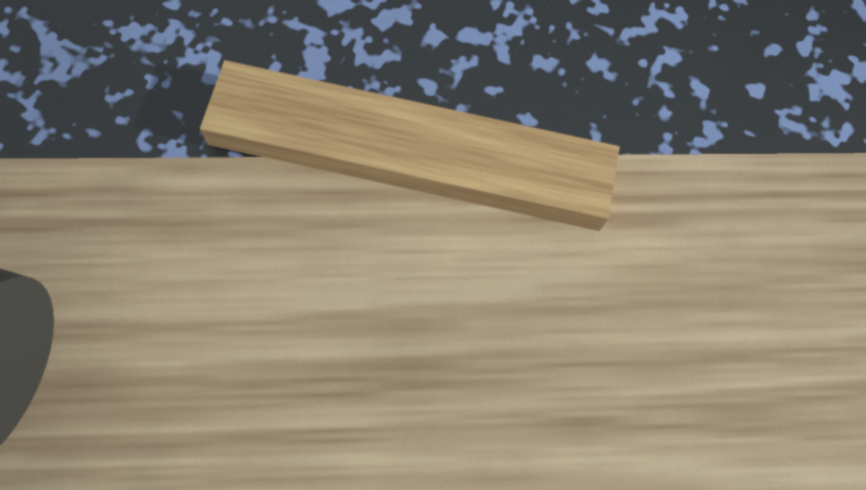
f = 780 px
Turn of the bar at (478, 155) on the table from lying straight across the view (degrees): 12°
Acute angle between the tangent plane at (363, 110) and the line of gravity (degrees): 90°
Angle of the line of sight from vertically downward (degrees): 19°
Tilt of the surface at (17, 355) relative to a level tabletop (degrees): 90°
